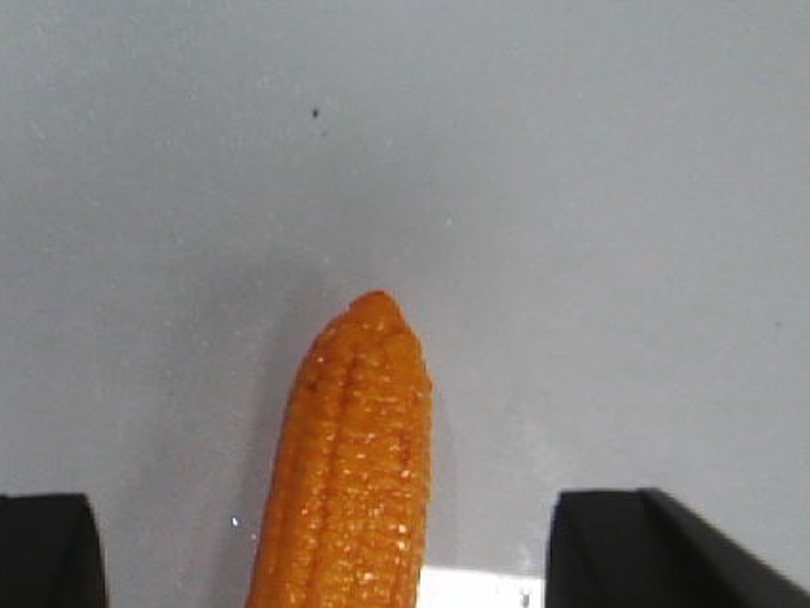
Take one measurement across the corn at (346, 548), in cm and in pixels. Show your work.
Actual size ≈ 3.9 cm
Edge pixels: (263, 537), (420, 558)
Size in the image = √((420 − 263)² + (558 − 537)²) = 158 px
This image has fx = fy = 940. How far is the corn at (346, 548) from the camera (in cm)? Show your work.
Depth = focal length × actual size ÷ size in the image = 940 × 3.9 ÷ 158 = 23.2 cm
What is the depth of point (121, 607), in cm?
27.0
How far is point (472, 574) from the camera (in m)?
0.27
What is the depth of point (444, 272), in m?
0.27
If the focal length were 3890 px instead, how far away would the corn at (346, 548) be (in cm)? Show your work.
Depth = focal length × actual size ÷ size in the image = 3890 × 3.9 ÷ 158 = 96.0 cm
